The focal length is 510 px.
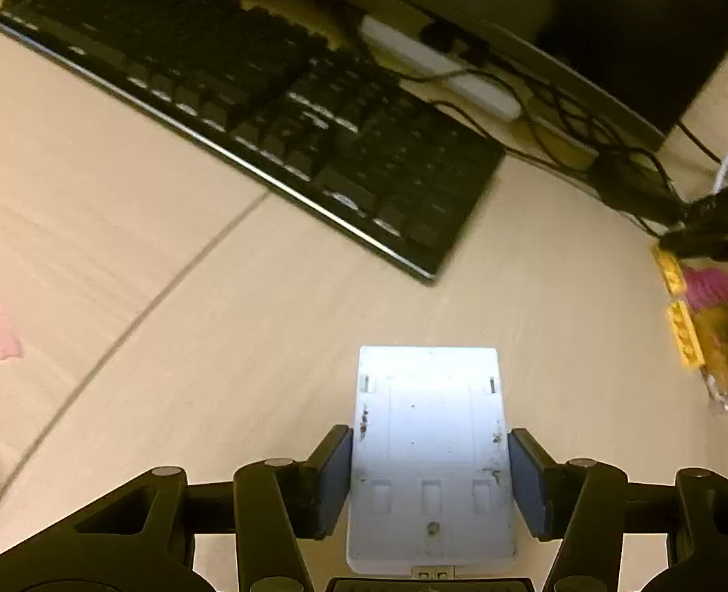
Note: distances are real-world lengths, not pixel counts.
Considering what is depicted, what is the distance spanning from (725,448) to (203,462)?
34.9cm

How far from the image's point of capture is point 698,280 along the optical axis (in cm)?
39.7

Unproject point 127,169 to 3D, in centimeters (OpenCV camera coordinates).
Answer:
(-14.0, -7.3, 27.5)

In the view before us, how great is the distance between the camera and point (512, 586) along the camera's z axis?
59 millimetres

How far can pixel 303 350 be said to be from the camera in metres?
0.245

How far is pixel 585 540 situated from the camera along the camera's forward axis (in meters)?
0.068

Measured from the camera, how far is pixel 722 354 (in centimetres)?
32.9

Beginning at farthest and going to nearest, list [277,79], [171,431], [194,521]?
[277,79]
[171,431]
[194,521]

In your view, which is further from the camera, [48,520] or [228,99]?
[228,99]

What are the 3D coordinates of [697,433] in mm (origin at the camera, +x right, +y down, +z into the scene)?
(233, 97, 301)

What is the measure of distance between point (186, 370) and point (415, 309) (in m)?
0.129

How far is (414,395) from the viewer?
0.150 m

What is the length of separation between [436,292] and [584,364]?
10.6 cm

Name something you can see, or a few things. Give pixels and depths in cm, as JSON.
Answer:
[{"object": "flat white plastic plate", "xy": [429, 405], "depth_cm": 14.8}, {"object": "wooden desk", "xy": [165, 302], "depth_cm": 23.5}, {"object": "black keyboard", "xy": [248, 116], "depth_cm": 29.8}]

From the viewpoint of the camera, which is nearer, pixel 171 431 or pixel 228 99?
pixel 171 431

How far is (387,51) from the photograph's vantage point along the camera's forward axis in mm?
468

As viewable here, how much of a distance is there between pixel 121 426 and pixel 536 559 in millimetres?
196

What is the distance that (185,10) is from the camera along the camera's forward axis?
1.067 feet
